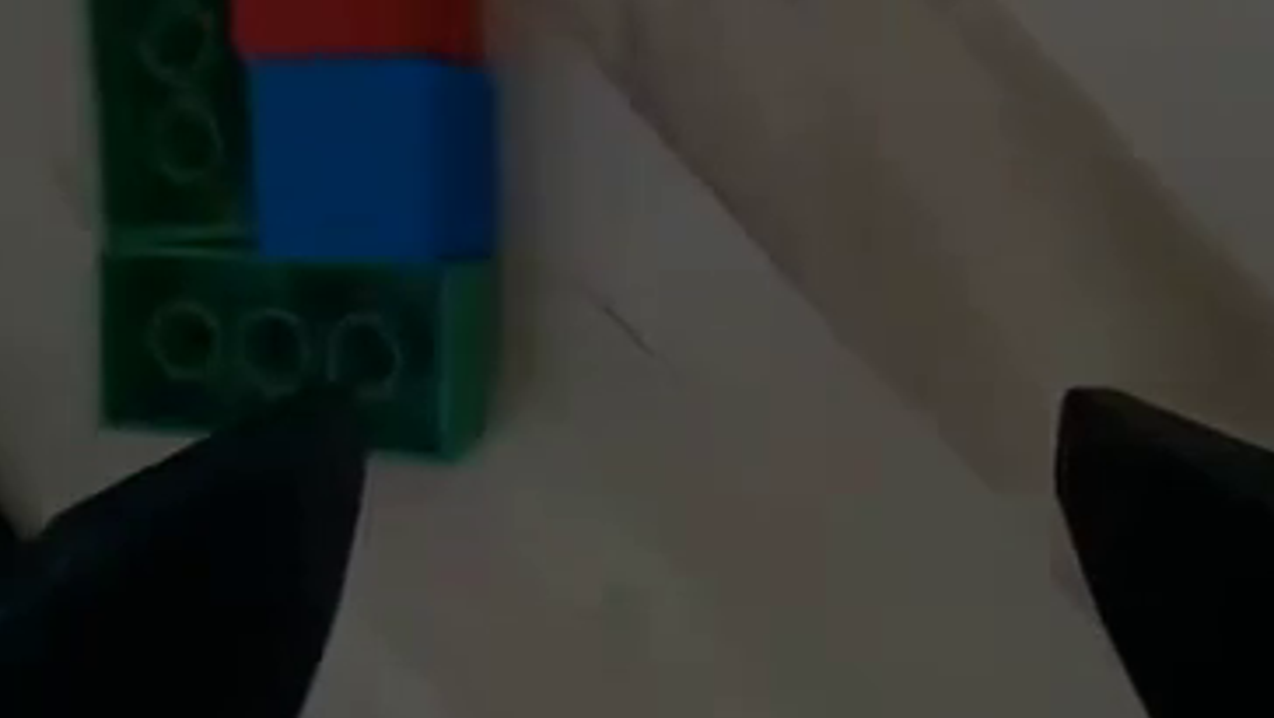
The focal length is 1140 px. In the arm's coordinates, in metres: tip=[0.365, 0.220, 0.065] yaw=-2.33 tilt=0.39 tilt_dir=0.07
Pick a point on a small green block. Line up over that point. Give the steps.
Small green block: pixel (162, 64)
Going straight down, the gripper lands at: (819, 303)
Offset right in the picture ≈ -0.100 m
Offset up in the picture ≈ 0.037 m
Picture right, in the arm's axes = (cos(yaw), sin(yaw)) = (cos(-2.33), sin(-2.33)) = (-0.688, -0.725)
Picture up, in the arm's axes = (-sin(yaw), cos(yaw)) = (0.725, -0.688)
Move = offset right · picture right + offset up · picture up = -0.100 · (-0.688, -0.725) + 0.037 · (0.725, -0.688) = (0.096, 0.047) m
Goal = tip + move = (0.365, 0.220) + (0.096, 0.047) = (0.461, 0.267) m
Distance to move = √(0.096² + 0.047²) = 0.107 m
Lined up already (within 0.02 m)? 0.107 ≥ 0.02, so no
